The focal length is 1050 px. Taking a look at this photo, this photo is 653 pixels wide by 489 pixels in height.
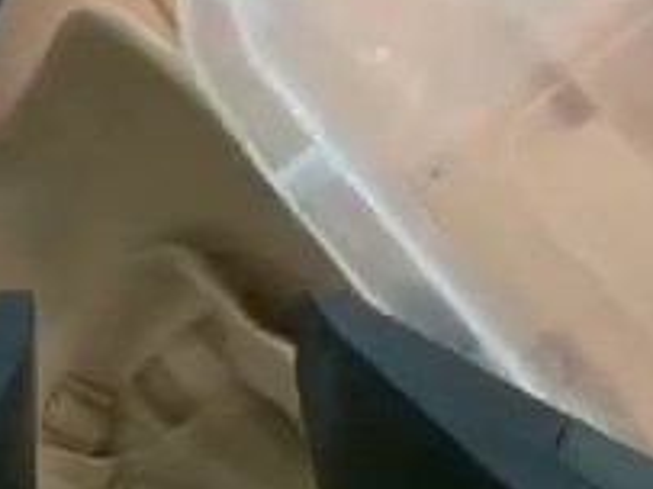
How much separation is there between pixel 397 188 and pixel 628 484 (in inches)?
10.07

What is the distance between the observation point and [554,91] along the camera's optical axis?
325 millimetres

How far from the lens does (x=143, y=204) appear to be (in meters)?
0.34

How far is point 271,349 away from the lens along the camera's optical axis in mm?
320

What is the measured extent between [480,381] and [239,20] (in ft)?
0.38

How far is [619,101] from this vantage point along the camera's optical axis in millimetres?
322

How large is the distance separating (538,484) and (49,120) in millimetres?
296

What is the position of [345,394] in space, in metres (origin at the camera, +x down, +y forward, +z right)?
(0.013, 0.094, 0.001)

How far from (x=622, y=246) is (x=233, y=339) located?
4.42 inches

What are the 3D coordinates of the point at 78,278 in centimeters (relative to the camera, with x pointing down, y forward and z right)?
(1.1, 33.4, -8.0)

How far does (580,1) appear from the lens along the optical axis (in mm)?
329

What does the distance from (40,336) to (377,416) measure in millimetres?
263

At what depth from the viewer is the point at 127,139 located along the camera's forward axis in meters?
0.34

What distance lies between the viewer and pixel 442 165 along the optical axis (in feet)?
1.07

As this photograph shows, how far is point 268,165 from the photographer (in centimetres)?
17.7

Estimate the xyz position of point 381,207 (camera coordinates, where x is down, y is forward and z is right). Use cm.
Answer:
(-0.6, 17.6, 0.8)

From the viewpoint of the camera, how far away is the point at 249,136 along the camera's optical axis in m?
0.18
